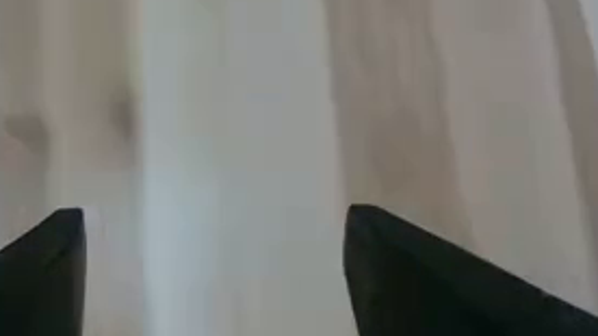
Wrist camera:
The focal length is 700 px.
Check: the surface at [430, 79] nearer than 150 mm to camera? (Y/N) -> N.
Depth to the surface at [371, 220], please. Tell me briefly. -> The surface at [371, 220] sits about 104 mm away.
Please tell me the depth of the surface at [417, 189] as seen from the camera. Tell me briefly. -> 308 mm or so.
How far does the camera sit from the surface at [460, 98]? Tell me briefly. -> I'd say 312 mm.
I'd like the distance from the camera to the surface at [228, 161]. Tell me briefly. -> 313 mm from the camera.
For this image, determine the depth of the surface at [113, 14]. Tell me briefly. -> That's 323 mm.
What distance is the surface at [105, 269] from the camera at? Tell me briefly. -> That's 310 mm.
